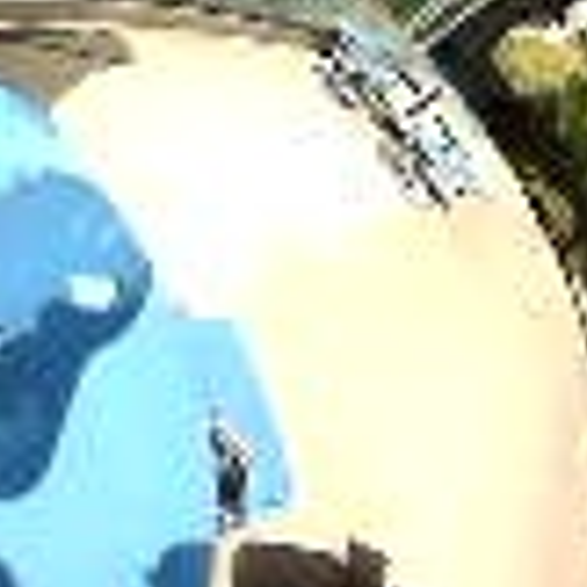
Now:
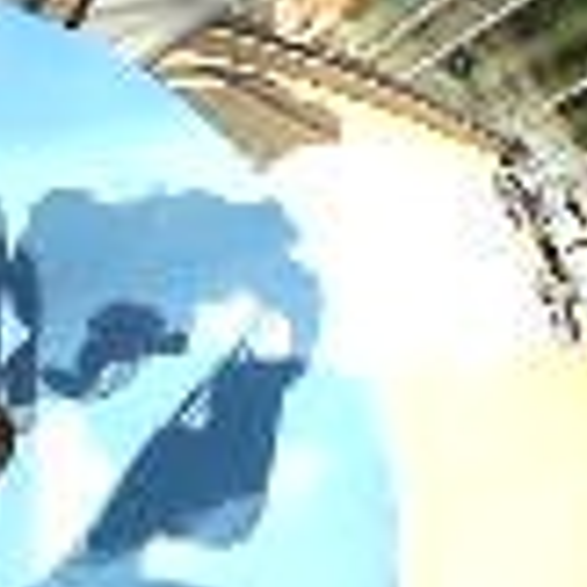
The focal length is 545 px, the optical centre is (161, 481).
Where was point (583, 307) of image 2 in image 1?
[436, 169]
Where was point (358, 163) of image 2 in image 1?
[158, 83]
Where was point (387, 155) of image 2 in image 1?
[192, 71]
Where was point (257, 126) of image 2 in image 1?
[35, 71]
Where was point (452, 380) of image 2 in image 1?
[312, 265]
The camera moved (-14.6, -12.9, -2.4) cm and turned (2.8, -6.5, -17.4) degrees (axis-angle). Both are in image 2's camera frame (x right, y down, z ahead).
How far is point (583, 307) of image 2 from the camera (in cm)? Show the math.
Match in image 1: (436, 169)
Lens distortion: too large to triangulate
Depth by eye ≈ 386.0 cm
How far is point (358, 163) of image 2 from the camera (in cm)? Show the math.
Match in image 1: (158, 83)
Lens distortion: too large to triangulate
Depth by eye ≈ 236.4 cm
